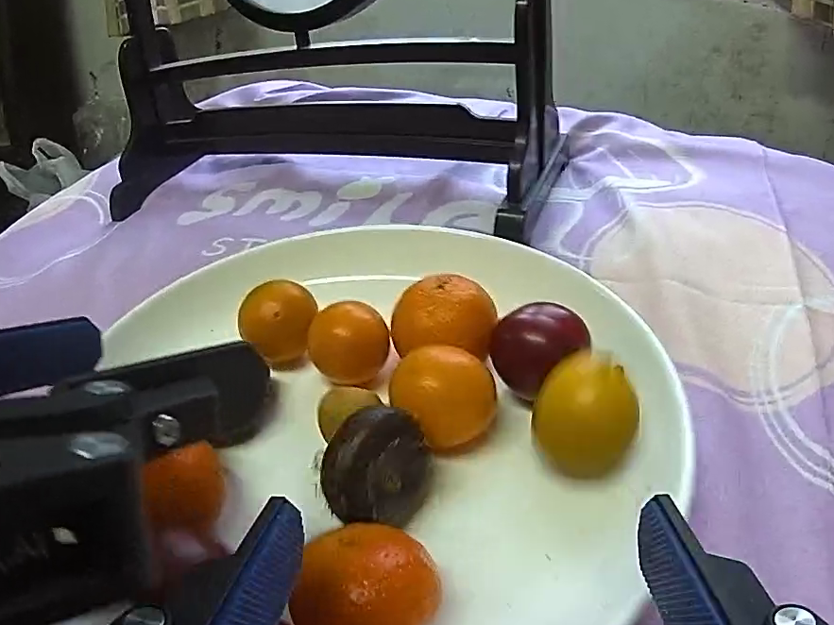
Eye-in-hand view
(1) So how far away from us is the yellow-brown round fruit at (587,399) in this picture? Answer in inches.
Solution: Roughly 7.3in.
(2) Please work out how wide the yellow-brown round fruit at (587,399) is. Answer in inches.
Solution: 1.4in, roughly.
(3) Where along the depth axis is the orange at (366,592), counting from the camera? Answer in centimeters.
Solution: 13.7cm, roughly.
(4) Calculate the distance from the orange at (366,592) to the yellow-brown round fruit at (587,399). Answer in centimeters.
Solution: Straight line: 9.2cm.
